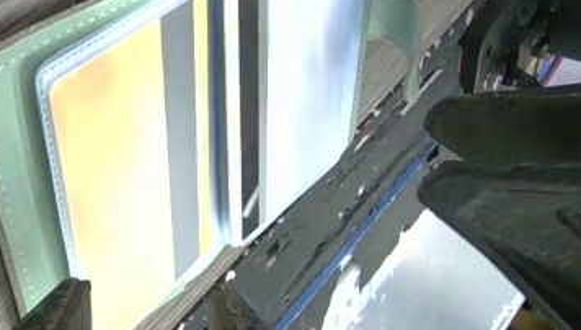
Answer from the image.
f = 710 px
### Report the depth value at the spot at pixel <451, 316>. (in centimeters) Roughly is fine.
59 cm

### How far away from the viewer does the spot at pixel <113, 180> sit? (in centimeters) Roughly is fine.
16 cm

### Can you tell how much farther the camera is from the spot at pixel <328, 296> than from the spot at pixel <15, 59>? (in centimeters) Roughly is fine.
21 cm

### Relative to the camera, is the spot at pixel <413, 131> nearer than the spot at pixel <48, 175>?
no

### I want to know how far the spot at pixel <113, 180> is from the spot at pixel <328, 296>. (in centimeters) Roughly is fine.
19 cm

